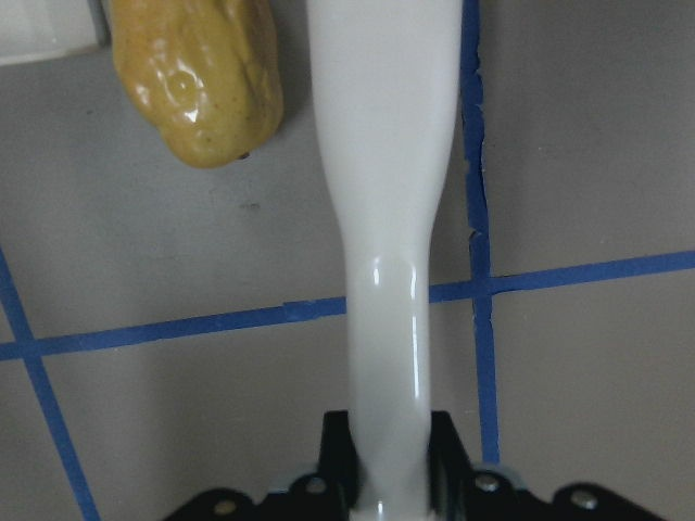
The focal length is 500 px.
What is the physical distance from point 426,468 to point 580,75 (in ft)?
0.593

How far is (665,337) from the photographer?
26.5 cm

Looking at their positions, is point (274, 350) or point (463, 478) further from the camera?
point (274, 350)

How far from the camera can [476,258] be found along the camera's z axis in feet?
0.816

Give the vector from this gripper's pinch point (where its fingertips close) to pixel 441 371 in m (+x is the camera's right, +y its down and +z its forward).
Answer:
(0.036, 0.001, 0.109)

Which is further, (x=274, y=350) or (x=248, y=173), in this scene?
(x=274, y=350)

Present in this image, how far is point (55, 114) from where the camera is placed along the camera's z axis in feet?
0.732

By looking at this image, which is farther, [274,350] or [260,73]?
[274,350]

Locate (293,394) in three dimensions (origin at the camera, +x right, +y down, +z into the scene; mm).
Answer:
(-33, 74, 271)

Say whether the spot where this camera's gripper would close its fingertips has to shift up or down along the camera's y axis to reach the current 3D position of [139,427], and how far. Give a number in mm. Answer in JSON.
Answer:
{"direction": "down", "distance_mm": 34}

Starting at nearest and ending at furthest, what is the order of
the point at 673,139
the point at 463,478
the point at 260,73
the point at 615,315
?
1. the point at 463,478
2. the point at 260,73
3. the point at 673,139
4. the point at 615,315

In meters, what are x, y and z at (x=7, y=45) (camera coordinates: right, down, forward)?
(-0.149, -0.091, 0.213)

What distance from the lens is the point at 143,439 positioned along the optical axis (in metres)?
0.278

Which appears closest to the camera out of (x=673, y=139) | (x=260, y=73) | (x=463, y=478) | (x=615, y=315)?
(x=463, y=478)

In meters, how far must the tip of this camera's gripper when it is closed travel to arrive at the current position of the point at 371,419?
0.027

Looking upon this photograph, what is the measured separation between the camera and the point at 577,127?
22.9 centimetres

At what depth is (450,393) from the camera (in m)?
0.273

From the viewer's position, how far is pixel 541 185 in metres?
0.238

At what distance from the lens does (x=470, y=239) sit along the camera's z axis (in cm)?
24.5

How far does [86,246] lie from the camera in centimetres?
24.3

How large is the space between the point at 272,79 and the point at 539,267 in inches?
6.12

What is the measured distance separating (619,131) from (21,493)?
0.376 m

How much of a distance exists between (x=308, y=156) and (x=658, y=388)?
0.226m

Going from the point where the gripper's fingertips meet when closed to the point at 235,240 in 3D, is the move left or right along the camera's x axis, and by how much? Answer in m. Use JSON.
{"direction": "left", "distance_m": 0.068}

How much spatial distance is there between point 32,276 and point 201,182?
9.9 cm

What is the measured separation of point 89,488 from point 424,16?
1.005 feet

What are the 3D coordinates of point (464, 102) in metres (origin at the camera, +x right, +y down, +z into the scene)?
(0.049, -0.069, 0.225)
